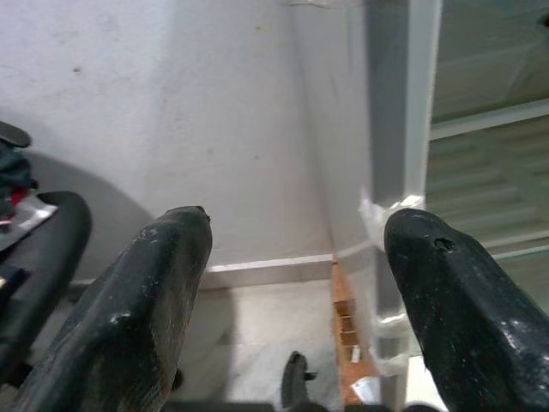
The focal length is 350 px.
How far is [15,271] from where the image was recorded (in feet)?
1.750

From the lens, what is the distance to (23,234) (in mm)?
590

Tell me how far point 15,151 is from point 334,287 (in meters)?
0.670

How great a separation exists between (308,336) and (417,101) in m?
0.777

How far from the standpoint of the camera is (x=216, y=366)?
0.842m

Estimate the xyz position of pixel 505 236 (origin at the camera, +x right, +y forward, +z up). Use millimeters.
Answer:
(249, 377, -33)

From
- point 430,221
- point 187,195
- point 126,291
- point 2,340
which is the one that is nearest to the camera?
point 126,291

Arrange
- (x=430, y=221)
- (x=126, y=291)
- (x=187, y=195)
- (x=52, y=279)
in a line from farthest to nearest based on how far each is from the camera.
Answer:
(x=187, y=195)
(x=52, y=279)
(x=430, y=221)
(x=126, y=291)

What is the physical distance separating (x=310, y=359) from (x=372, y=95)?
768 mm

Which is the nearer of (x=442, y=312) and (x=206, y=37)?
(x=442, y=312)

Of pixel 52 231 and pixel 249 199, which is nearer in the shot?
pixel 52 231

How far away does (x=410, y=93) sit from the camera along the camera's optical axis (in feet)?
0.534

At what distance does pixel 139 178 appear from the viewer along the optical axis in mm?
779

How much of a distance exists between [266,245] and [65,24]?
0.601 m

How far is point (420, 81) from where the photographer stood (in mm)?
159

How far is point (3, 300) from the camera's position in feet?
1.645

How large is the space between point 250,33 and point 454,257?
58.9 cm

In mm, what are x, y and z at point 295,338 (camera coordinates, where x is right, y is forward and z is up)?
(45, 852, -323)

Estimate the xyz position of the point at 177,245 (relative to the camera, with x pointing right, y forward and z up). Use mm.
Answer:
(-21, 73, -8)

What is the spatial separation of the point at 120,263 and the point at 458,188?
0.460m

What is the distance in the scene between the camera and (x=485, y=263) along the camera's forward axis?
0.065 meters

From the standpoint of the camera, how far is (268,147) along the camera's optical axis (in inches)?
28.06

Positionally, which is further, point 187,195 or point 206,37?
point 187,195
